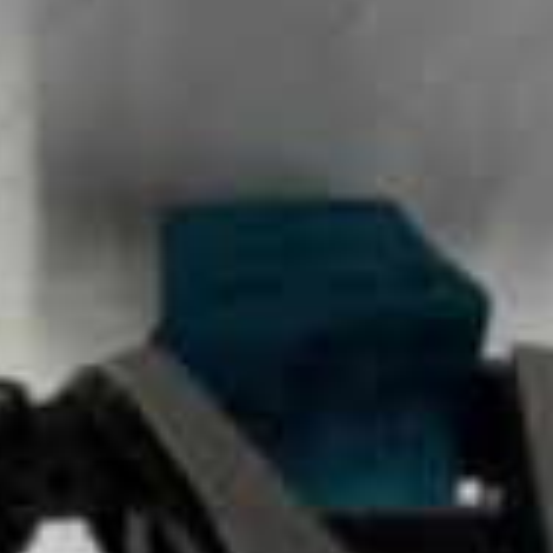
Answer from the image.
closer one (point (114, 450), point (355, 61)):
Point (114, 450).
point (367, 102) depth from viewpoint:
168 millimetres.
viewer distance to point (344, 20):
160 millimetres.
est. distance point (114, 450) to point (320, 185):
93 millimetres.
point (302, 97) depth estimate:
165 millimetres.
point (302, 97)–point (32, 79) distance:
62 millimetres.
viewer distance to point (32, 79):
153 millimetres.
